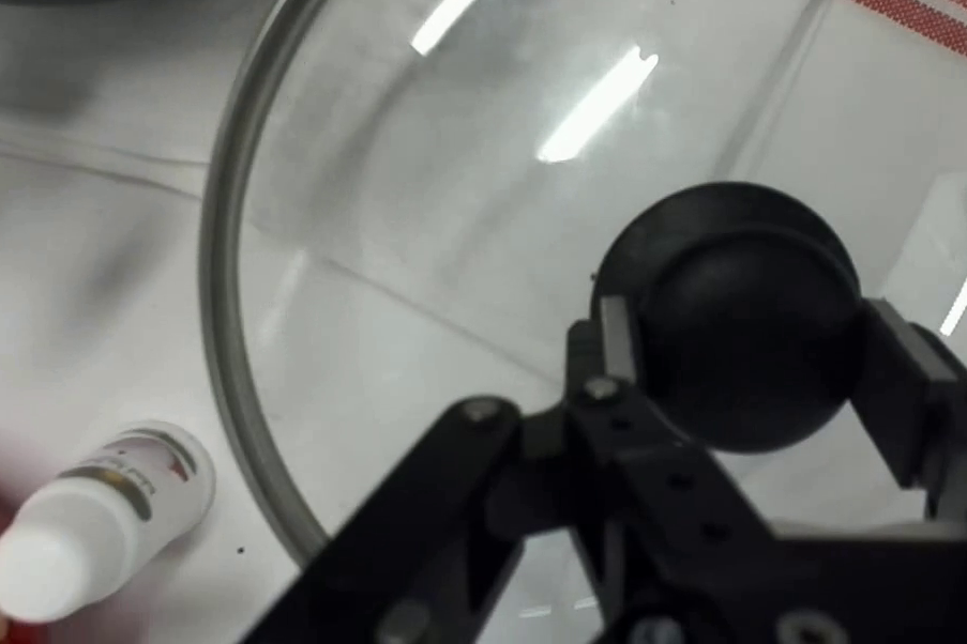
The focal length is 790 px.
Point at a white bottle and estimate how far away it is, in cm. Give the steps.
Location: (108, 515)
Opposite edges: (59, 474), (135, 575)
Apparent size = sqrt((135 - 59)^2 + (575 - 474)^2) = 126 px
Real size ≈ 3.9 cm
Depth = focal length * real size / apparent size = 790 * 3.9 / 126 = 24.5 cm
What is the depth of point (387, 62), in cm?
26.8
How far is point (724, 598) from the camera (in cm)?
7.6
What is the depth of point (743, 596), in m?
0.076
